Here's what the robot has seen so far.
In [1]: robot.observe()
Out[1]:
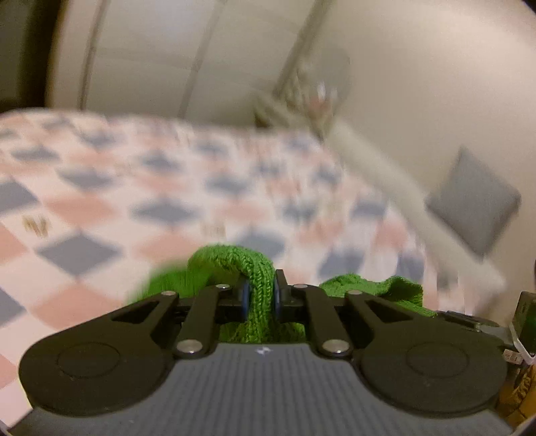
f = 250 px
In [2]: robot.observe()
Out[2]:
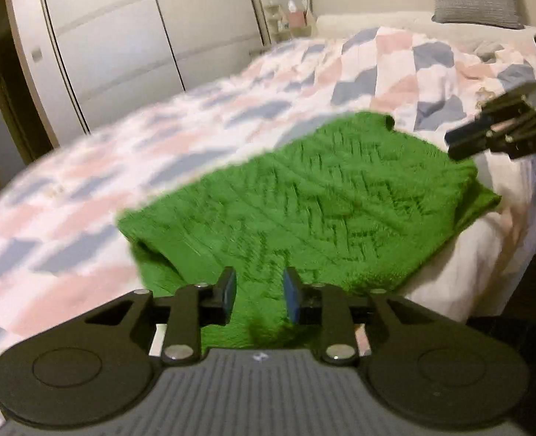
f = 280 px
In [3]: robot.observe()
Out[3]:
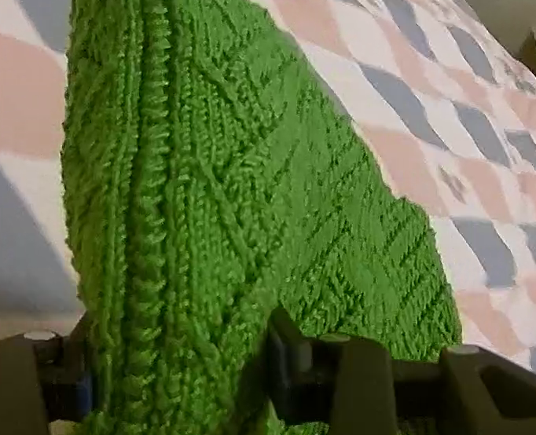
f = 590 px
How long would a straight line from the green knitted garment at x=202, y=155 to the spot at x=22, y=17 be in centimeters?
42.6 centimetres
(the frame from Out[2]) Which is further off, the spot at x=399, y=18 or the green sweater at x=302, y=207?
The spot at x=399, y=18
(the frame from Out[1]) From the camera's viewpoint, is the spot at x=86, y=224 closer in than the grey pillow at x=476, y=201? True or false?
True
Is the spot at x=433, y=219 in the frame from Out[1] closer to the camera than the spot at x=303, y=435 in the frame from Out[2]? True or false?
False
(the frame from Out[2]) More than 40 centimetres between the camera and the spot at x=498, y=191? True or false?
False
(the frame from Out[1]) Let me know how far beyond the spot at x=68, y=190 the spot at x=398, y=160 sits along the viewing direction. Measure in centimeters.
82.7 centimetres
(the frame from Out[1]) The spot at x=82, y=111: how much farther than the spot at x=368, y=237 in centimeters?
66.8 centimetres
